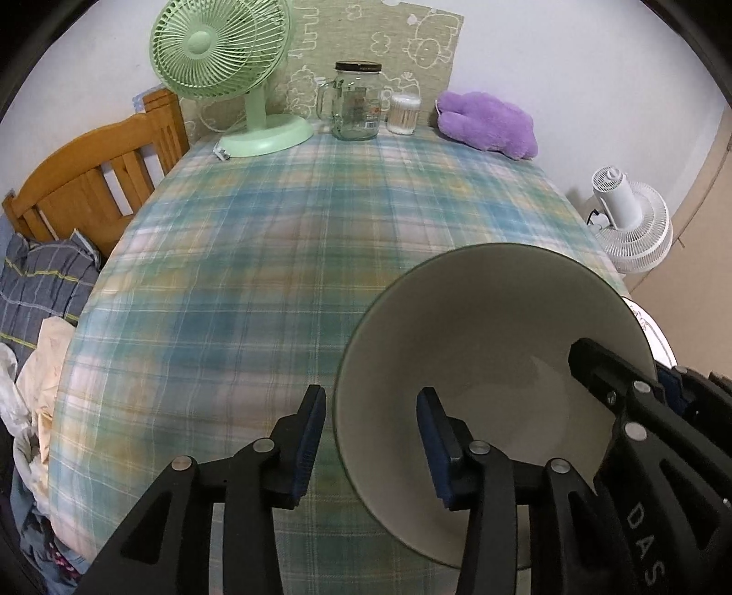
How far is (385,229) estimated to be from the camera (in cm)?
27.2

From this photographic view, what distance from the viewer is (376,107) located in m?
0.351

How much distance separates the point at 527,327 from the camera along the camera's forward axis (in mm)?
124

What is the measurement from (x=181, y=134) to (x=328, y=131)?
0.333 m

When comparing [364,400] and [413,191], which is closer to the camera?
[364,400]

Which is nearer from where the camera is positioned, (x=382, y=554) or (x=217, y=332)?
(x=382, y=554)

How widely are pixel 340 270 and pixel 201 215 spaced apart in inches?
7.52

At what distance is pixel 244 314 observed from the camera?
0.677 ft

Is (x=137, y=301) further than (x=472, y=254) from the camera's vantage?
Yes

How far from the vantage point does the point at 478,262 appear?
11.3 centimetres

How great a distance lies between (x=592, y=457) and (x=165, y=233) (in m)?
0.417

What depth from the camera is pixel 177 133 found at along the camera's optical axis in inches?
15.22

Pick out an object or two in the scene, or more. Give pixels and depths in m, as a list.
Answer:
- counter [284, 256]: 0.241 m
- bowl [494, 366]: 0.132 m

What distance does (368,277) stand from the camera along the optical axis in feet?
0.776

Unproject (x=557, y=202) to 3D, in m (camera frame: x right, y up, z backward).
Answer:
(0.324, 0.200, -0.371)

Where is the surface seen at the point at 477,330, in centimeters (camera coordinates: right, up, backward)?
(5.3, -0.5, -13.0)

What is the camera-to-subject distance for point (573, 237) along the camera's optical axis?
0.320m

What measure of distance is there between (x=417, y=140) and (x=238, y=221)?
1.139 ft
